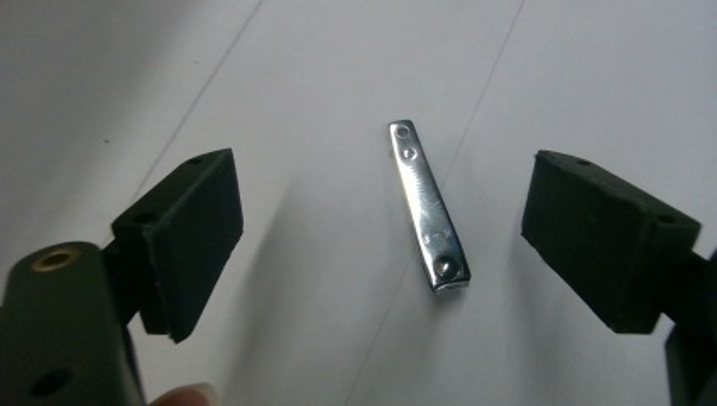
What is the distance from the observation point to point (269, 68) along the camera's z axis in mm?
136

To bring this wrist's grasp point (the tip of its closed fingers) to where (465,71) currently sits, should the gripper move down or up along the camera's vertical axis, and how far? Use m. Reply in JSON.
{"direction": "up", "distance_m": 0.044}

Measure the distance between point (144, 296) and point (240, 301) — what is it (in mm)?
45

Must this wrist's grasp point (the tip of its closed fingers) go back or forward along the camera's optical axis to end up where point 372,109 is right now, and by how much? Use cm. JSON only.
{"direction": "forward", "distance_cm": 2.4}

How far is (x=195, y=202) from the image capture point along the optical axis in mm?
79

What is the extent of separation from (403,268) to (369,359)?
30 millimetres

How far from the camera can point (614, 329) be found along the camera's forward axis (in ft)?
0.246

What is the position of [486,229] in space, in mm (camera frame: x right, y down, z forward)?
(42, 8, 120)

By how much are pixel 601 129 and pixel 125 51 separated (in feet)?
0.579

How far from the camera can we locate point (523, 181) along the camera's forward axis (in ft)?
0.408

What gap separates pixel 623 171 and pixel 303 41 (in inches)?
4.84

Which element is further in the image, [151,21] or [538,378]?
[151,21]

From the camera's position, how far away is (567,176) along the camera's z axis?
3.34 inches

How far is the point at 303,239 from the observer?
0.120m

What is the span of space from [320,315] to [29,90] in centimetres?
13.4

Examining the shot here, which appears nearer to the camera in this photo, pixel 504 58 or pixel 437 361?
pixel 437 361

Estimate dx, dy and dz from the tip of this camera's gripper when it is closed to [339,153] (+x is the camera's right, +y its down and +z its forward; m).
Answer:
(-0.011, -0.013, 0.020)

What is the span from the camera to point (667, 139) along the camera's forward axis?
12.7 cm

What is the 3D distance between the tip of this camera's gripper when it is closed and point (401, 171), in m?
0.018

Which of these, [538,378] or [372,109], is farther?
[372,109]

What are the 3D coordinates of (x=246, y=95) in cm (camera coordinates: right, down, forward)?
(-4.1, -3.9, 13.3)

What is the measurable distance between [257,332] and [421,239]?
0.191 ft

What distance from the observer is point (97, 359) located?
0.047 meters

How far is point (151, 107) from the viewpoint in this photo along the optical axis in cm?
13.2

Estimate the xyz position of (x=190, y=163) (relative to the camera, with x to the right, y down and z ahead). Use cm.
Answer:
(-4.2, -1.0, 9.1)
